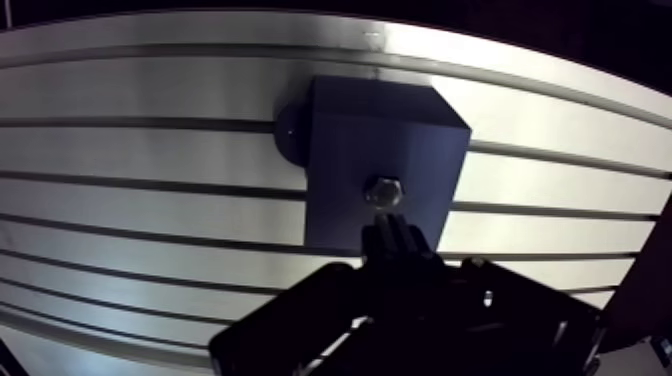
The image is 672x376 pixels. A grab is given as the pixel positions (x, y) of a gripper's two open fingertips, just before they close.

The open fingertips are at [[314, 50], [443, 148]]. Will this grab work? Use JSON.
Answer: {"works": false, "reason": "finger_hits_object"}

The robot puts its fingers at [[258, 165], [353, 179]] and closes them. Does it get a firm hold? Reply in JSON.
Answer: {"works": false, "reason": "finger_hits_object"}

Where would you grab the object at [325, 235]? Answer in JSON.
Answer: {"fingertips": [[382, 215], [416, 66]]}

